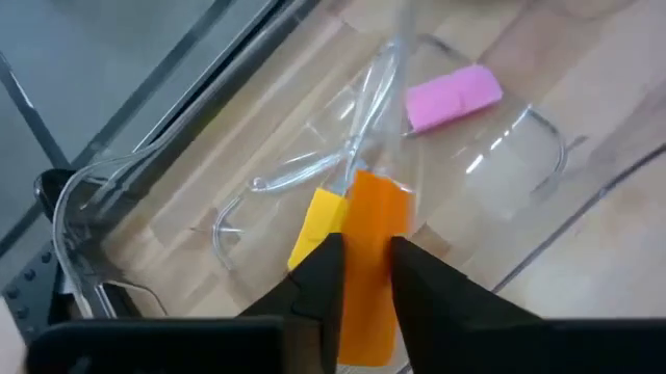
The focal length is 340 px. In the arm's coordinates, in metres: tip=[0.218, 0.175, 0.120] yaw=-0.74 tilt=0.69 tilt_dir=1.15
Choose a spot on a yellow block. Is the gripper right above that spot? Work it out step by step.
Yellow block: pixel (317, 223)
Spot straight below the gripper: (367, 250)
Gap right in the image ≈ -0.058 m
Gap up in the image ≈ 0.038 m
Image right, in the arm's axes = (cos(yaw), sin(yaw)) = (cos(-0.74), sin(-0.74)) = (0.738, -0.674)
Image up, in the arm's axes = (-sin(yaw), cos(yaw)) = (0.674, 0.738)
Move = gap right * image right + gap up * image up = -0.058 * (0.738, -0.674) + 0.038 * (0.674, 0.738) = (-0.017, 0.067) m
New position = tip + move = (0.218, 0.175) + (-0.017, 0.067) = (0.201, 0.242) m
Length of the move = sqrt((-0.017)^2 + 0.067^2) = 0.069 m
Lined up (within 0.02 m)? 0.069 >= 0.02, so no
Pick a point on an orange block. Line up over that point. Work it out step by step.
Orange block: pixel (370, 260)
Spot straight below the gripper: (367, 250)
Gap right in the image ≈ 0.003 m
Gap up in the image ≈ -0.004 m
Image right, in the arm's axes = (cos(yaw), sin(yaw)) = (cos(-0.74), sin(-0.74)) = (0.738, -0.674)
Image up, in the arm's axes = (-sin(yaw), cos(yaw)) = (0.674, 0.738)
Move = gap right * image right + gap up * image up = 0.003 * (0.738, -0.674) + (-0.004) * (0.674, 0.738) = (0.000, -0.005) m
New position = tip + move = (0.218, 0.175) + (0.000, -0.005) = (0.218, 0.170) m
Length of the move = sqrt(0.000^2 + (-0.005)^2) = 0.005 m
Lined up to begin with (within 0.02 m)? 0.005 < 0.02, so yes
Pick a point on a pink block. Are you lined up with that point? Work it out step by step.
Pink block: pixel (452, 96)
Spot straight below the gripper: (367, 250)
Gap right in the image ≈ 0.045 m
Gap up in the image ≈ 0.124 m
Image right, in the arm's axes = (cos(yaw), sin(yaw)) = (cos(-0.74), sin(-0.74)) = (0.738, -0.674)
Image up, in the arm's axes = (-sin(yaw), cos(yaw)) = (0.674, 0.738)
Move = gap right * image right + gap up * image up = 0.045 * (0.738, -0.674) + 0.124 * (0.674, 0.738) = (0.117, 0.061) m
New position = tip + move = (0.218, 0.175) + (0.117, 0.061) = (0.335, 0.236) m
Length of the move = sqrt(0.117^2 + 0.061^2) = 0.132 m
Lined up (within 0.02 m)? 0.132 >= 0.02, so no
